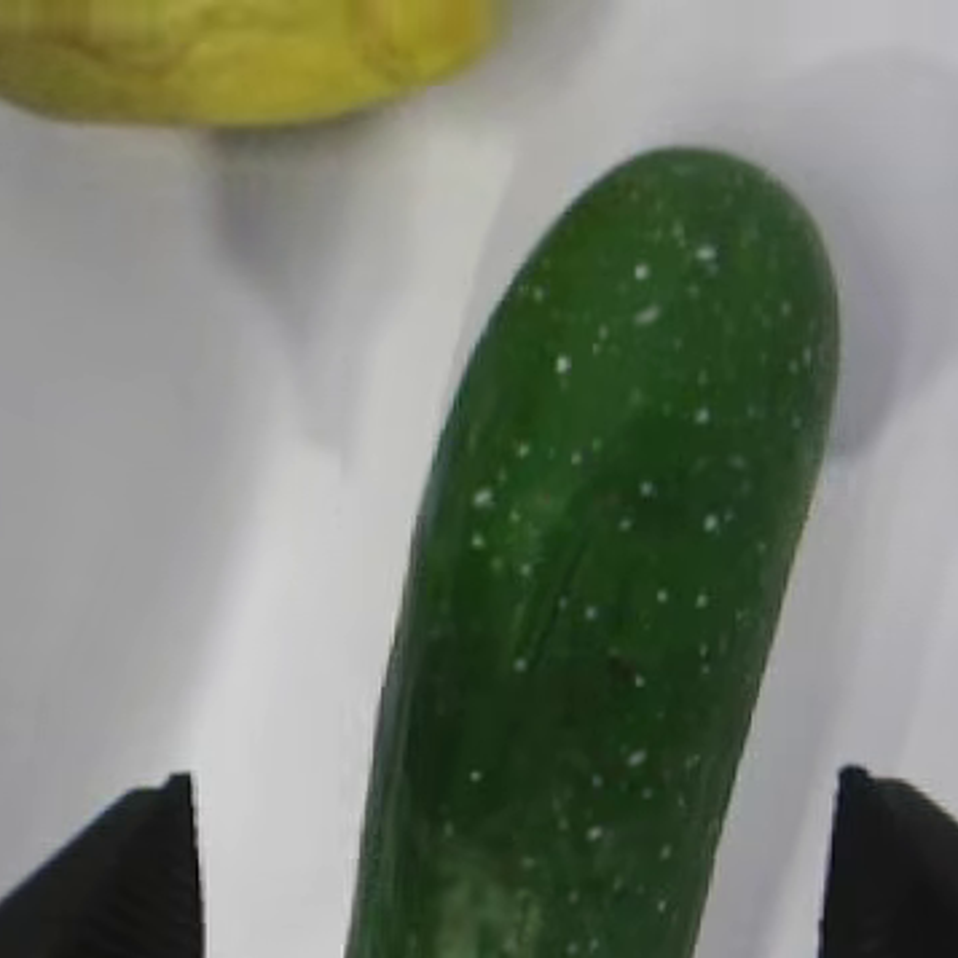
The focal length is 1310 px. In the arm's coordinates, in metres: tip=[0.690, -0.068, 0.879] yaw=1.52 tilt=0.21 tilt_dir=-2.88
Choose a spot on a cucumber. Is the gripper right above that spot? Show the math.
Cucumber: pixel (594, 728)
Spot straight below the gripper: (516, 776)
Error right in the picture: about 0.009 m
Error up in the picture: about 0.005 m
Picture right, in the arm's axes = (cos(yaw), sin(yaw)) = (cos(1.52), sin(1.52)) = (0.051, 0.999)
Picture up, in the arm's axes = (-sin(yaw), cos(yaw)) = (-0.999, 0.051)
Move = error right * picture right + error up * picture up = 0.009 * (0.051, 0.999) + 0.005 * (-0.999, 0.051) = (-0.005, 0.009) m
New position = tip + move = (0.690, -0.068) + (-0.005, 0.009) = (0.685, -0.059) m
Length of the move = sqrt((-0.005)^2 + 0.009^2) = 0.010 m
Lined up (within 0.02 m)? 0.010 < 0.02, so yes
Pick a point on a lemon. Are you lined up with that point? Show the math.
Lemon: pixel (194, 55)
Spot straight below the gripper: (516, 776)
Error right in the picture: about -0.032 m
Error up in the picture: about 0.074 m
Picture right, in the arm's axes = (cos(yaw), sin(yaw)) = (cos(1.52), sin(1.52)) = (0.051, 0.999)
Picture up, in the arm's axes = (-sin(yaw), cos(yaw)) = (-0.999, 0.051)
Move = error right * picture right + error up * picture up = -0.032 * (0.051, 0.999) + 0.074 * (-0.999, 0.051) = (-0.076, -0.028) m
New position = tip + move = (0.690, -0.068) + (-0.076, -0.028) = (0.614, -0.096) m
Length of the move = sqrt((-0.076)^2 + (-0.028)^2) = 0.081 m
Lined up (within 0.02 m)? 0.081 >= 0.02, so no
